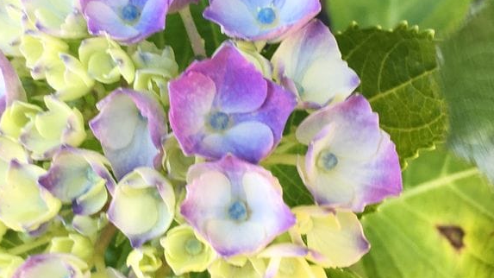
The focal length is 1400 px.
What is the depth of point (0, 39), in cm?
34.0
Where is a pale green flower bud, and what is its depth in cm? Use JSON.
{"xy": [142, 205], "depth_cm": 30.6}
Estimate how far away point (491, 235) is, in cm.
40.8
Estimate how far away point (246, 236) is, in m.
0.30
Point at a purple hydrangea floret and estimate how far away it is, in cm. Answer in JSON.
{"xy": [228, 107], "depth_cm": 30.4}
